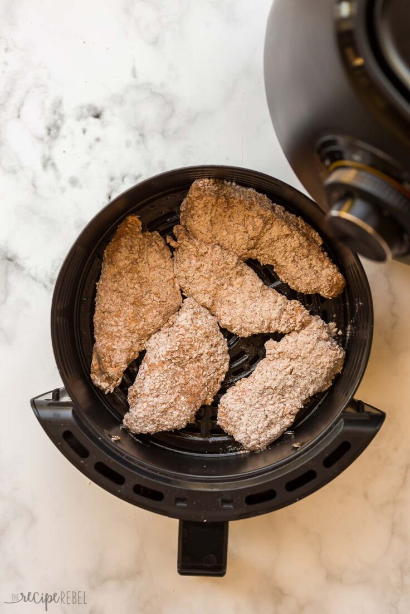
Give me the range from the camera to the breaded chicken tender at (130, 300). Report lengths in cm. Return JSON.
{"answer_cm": 62.3}
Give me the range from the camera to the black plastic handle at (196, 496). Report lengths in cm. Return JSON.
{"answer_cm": 57.5}
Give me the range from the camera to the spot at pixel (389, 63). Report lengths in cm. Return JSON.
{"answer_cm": 43.9}
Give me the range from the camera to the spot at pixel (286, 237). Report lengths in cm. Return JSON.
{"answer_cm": 61.8}
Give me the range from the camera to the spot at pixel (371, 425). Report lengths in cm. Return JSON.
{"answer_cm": 56.5}
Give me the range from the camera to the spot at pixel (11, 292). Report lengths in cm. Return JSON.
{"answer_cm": 65.7}
